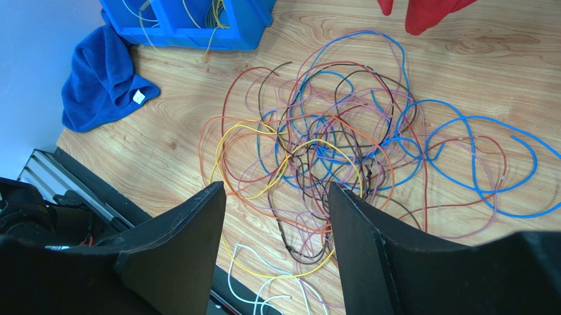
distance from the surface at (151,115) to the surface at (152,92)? Somewhere around 4.4 cm.
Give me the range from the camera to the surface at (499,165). Estimated at 27.3 cm.
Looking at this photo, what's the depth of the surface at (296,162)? The depth is 36.5 cm.
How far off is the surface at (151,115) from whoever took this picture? 51.6 cm, roughly.
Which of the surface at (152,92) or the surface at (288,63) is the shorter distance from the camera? Closer: the surface at (288,63)
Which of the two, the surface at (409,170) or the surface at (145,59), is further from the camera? That's the surface at (145,59).
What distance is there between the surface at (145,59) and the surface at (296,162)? Estimated: 41.4 cm.
